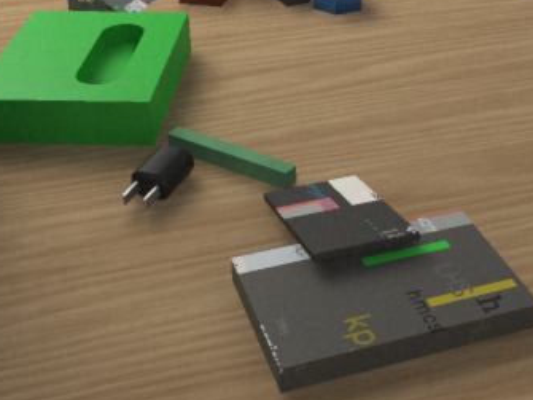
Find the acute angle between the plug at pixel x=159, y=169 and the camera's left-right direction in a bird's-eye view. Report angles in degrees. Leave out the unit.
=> 68
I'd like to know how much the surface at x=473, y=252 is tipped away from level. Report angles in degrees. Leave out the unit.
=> 0
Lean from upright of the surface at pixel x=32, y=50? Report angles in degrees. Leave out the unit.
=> 90
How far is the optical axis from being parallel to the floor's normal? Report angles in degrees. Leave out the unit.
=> 57
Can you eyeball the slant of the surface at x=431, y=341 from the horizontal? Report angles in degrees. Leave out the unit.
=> 90
